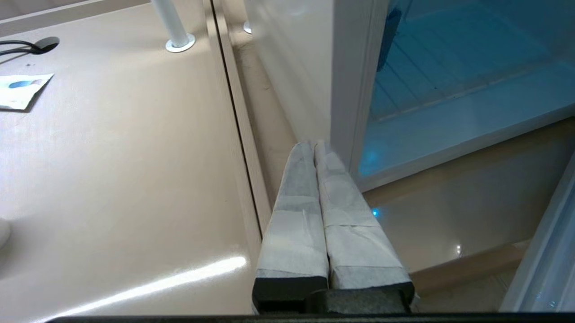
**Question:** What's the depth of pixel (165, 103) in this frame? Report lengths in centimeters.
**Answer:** 50.1

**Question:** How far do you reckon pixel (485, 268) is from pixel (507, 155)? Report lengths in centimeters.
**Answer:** 15.2

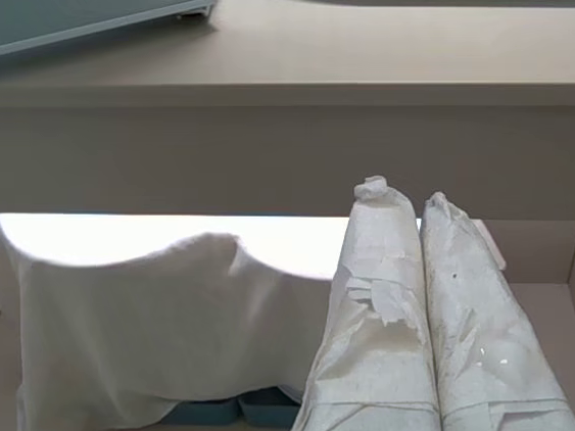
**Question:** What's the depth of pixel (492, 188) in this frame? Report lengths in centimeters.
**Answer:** 41.8

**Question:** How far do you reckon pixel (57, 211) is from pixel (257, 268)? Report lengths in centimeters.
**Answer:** 21.3

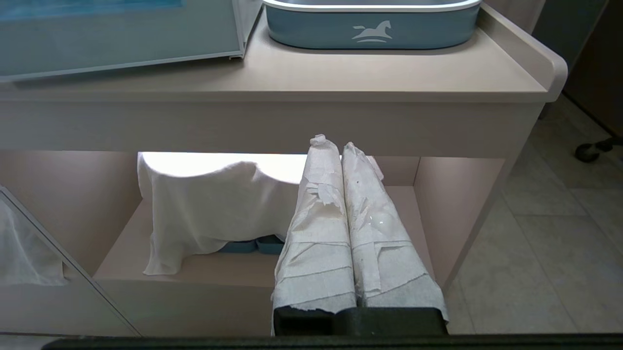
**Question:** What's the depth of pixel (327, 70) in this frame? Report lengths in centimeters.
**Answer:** 41.7

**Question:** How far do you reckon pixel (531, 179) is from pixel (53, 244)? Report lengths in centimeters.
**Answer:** 180.2

